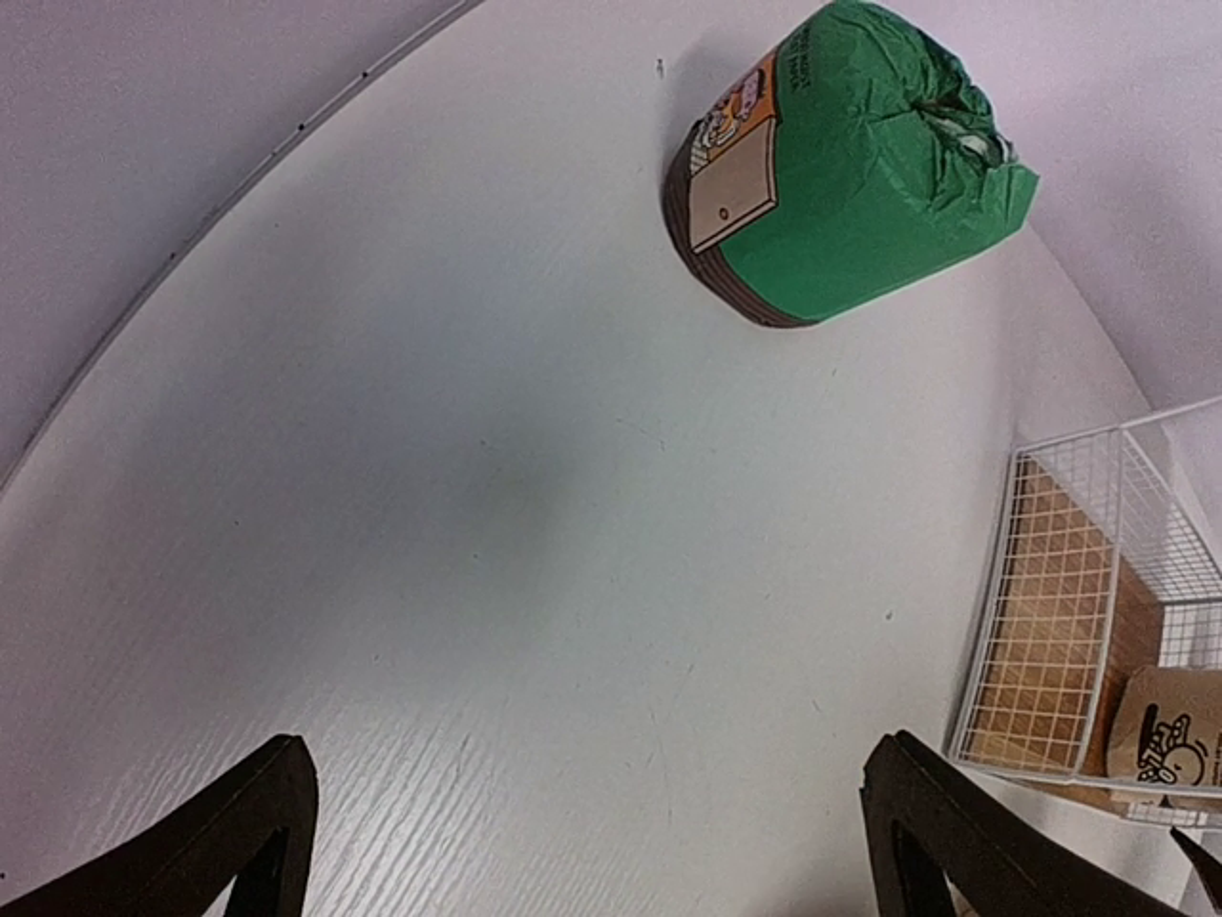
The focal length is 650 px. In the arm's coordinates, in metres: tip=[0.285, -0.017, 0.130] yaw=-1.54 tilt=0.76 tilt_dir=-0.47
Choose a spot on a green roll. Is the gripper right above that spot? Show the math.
Green roll: pixel (850, 170)
Where the gripper would land: (434, 674)
Gap right in the image: about 0.105 m
Gap up in the image: about 0.162 m
Image right, in the arm's axes = (cos(yaw), sin(yaw)) = (cos(-1.54), sin(-1.54)) = (0.031, -1.000)
Image up, in the arm's axes = (-sin(yaw), cos(yaw)) = (1.000, 0.031)
Move = gap right * image right + gap up * image up = 0.105 * (0.031, -1.000) + 0.162 * (1.000, 0.031) = (0.165, -0.100) m
New position = tip + move = (0.285, -0.017) + (0.165, -0.100) = (0.450, -0.117) m
Distance to move = sqrt(0.165^2 + (-0.100)^2) = 0.193 m
Lined up (within 0.02 m)? 0.193 >= 0.02, so no
